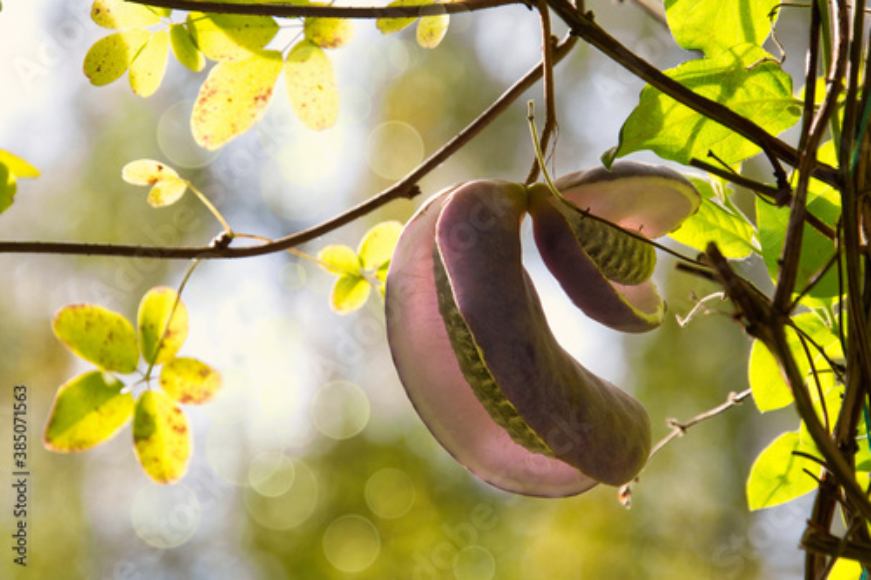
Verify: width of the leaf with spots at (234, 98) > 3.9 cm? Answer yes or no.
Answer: No.
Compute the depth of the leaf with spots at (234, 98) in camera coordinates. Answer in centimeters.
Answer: 40 cm.
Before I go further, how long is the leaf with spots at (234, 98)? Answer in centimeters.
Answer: 4 cm.
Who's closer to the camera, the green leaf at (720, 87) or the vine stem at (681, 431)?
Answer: The green leaf.
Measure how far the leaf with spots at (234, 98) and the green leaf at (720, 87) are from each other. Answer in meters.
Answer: 0.16 m.
